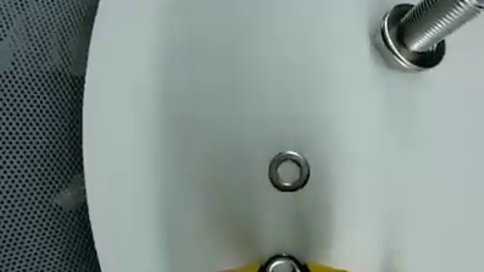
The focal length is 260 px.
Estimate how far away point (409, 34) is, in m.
0.098
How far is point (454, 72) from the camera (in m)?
0.122
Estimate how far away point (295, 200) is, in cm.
12.2
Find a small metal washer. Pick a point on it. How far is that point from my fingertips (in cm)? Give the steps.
Where the fingertips would meet: pixel (296, 257), depth ≈ 12.8 cm
Small metal washer: pixel (285, 157), depth ≈ 12.2 cm
Forward = object depth - fingertip depth = 12.2 - 12.8 = -0.6 cm
Right of the fingertips ≈ -0.6 cm
Down from the fingertips ≈ -5.3 cm
Straight-line distance = √(forward² + right² + down²) = √((-0.6)² + (-0.6)² + (-5.3)²) = 5.4 cm
